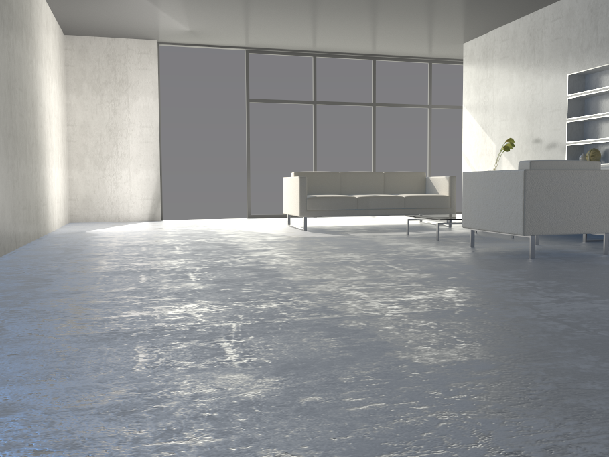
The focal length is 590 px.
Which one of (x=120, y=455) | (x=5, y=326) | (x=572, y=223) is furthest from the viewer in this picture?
(x=572, y=223)

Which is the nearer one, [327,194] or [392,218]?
[327,194]

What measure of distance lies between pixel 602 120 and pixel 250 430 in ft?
20.1

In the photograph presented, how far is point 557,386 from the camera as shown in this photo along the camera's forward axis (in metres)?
1.46

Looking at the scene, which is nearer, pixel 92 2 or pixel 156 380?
pixel 156 380

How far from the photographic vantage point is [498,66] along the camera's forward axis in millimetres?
7615

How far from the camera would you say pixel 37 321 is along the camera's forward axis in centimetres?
221

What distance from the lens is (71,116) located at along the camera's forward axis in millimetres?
7959

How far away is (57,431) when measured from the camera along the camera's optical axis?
122cm

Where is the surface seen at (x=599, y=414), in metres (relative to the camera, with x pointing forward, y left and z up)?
(1.28, -0.64, -0.40)

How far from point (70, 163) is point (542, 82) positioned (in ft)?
19.9

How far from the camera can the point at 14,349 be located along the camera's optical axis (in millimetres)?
1829

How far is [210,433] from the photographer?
3.95 feet

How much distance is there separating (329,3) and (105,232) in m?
3.49

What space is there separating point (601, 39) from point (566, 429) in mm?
5749

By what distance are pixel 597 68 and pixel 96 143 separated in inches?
243

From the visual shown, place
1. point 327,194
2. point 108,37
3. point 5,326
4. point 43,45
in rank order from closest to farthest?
point 5,326 → point 43,45 → point 327,194 → point 108,37

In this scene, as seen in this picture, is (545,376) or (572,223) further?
(572,223)

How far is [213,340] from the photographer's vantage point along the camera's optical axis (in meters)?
1.92

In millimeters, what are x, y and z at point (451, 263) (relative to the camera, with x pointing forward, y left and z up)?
(3756, -928, -218)

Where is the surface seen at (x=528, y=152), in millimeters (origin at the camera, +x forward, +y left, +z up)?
(7066, -2673, 908)

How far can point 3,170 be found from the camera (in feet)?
14.2

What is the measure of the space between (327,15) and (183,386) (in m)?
6.25
